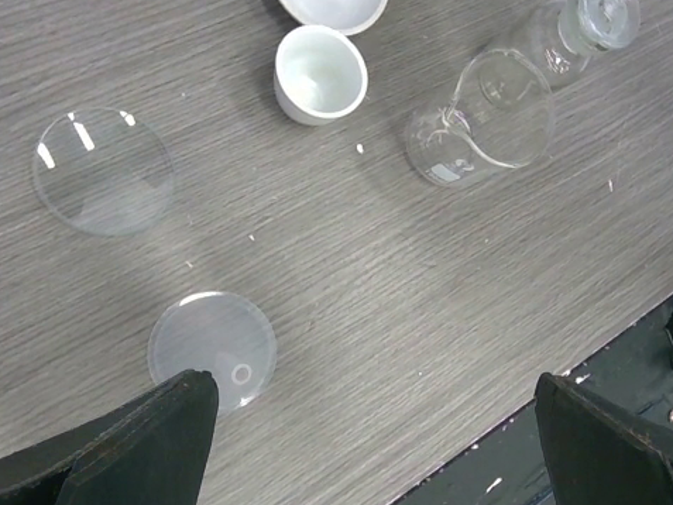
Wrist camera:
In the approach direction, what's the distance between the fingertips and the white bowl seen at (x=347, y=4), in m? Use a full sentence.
Measured along the approach axis, the fingertips are short of the white bowl seen at (x=347, y=4) by 0.236m.
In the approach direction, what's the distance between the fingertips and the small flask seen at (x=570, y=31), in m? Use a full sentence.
Measured along the approach axis, the fingertips are short of the small flask seen at (x=570, y=31) by 0.205m.
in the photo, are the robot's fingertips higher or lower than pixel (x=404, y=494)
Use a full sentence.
The robot's fingertips are higher in the photo.
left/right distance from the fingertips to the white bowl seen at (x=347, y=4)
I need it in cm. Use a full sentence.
Compared with the fingertips, the white bowl seen at (x=347, y=4) sits off to the side by 1.6cm left.
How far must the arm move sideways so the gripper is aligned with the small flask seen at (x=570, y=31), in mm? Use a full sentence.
The off-center distance of the small flask seen at (x=570, y=31) from the gripper centerline is 97mm right.
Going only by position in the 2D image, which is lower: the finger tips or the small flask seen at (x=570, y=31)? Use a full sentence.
In the 2D image, the finger tips appear lower than the small flask seen at (x=570, y=31).
